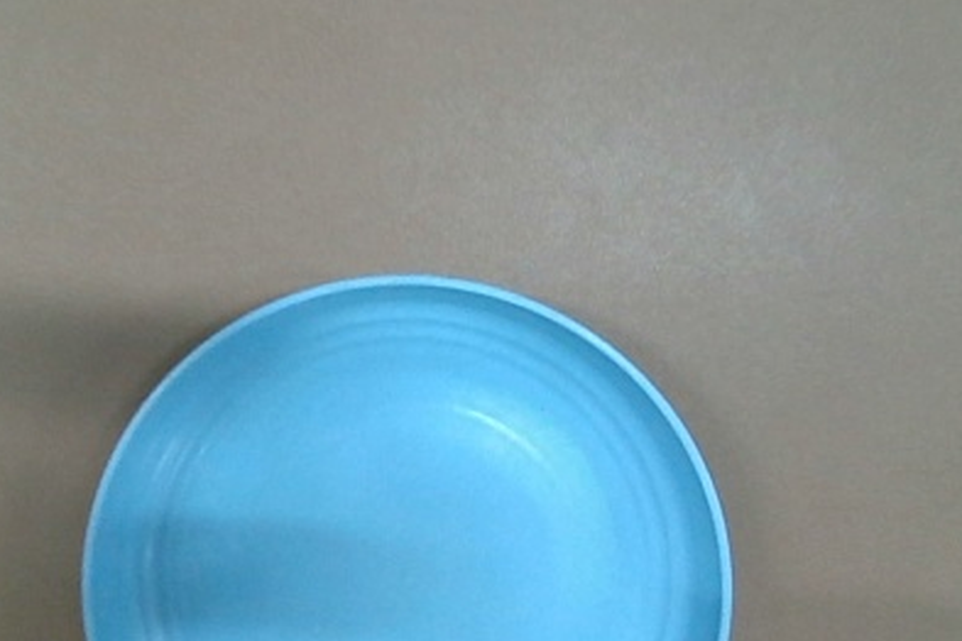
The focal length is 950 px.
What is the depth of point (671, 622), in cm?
29.8
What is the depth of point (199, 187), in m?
0.297
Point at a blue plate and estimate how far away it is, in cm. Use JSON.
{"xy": [400, 488], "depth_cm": 30.1}
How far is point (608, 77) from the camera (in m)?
0.293
